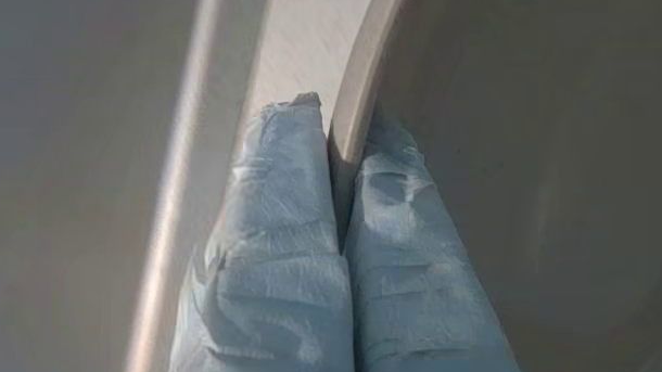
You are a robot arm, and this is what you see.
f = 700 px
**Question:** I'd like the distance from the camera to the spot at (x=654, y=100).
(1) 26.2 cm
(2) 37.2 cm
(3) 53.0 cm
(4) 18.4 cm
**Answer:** (4)

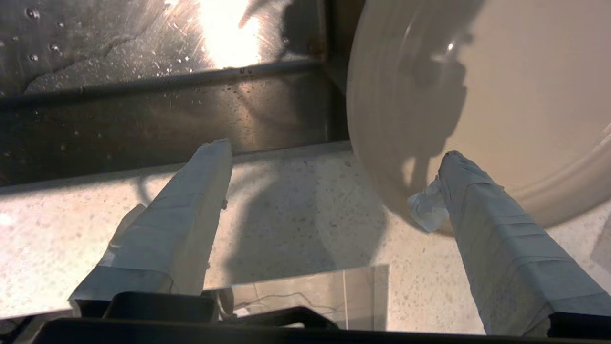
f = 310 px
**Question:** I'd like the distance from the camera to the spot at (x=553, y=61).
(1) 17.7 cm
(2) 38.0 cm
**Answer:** (1)

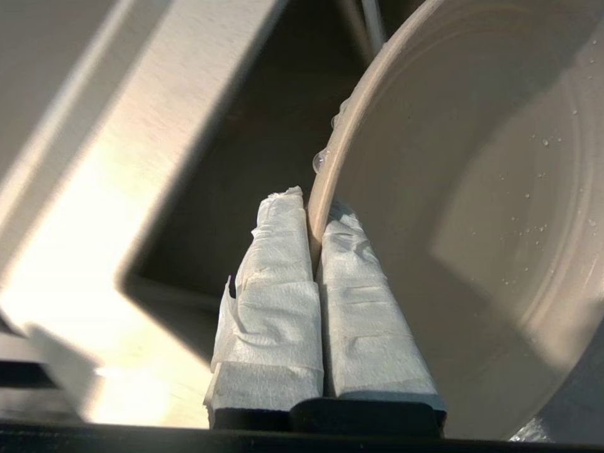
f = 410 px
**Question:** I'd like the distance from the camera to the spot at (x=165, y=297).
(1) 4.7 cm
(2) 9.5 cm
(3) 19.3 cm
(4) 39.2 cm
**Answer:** (4)

